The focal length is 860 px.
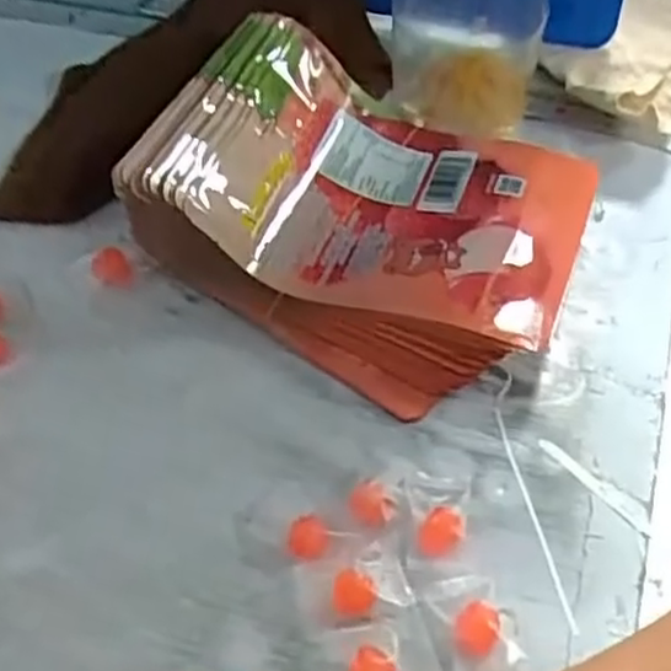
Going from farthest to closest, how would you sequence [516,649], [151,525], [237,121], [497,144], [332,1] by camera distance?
1. [332,1]
2. [497,144]
3. [237,121]
4. [151,525]
5. [516,649]

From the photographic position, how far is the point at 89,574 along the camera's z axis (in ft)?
1.397

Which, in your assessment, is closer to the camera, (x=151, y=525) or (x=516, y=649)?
(x=516, y=649)

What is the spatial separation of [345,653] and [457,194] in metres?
0.268

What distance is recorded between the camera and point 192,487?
446 millimetres

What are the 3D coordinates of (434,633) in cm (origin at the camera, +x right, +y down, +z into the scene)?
(4.5, 13.5, 39.0)

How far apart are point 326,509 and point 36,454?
0.160m

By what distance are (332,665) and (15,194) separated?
364 millimetres

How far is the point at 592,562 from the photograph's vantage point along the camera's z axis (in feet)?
1.337

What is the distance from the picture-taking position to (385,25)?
2.155 ft

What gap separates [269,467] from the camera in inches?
17.67

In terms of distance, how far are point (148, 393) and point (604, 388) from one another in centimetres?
25.2

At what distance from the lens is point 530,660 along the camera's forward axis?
1.240ft

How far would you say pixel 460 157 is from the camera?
0.527m

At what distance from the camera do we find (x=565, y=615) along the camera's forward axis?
0.394m

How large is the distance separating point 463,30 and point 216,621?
0.458 metres

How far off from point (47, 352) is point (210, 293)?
0.098 meters

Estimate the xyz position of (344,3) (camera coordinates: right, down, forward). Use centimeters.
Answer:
(0.7, -24.7, 63.9)

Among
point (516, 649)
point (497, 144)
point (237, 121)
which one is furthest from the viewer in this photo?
point (497, 144)

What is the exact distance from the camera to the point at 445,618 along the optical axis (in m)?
0.390

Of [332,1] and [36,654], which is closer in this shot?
[36,654]

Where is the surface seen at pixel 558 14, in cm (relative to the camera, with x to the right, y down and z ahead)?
(16.9, -24.4, 64.3)

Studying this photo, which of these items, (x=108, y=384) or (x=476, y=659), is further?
(x=108, y=384)
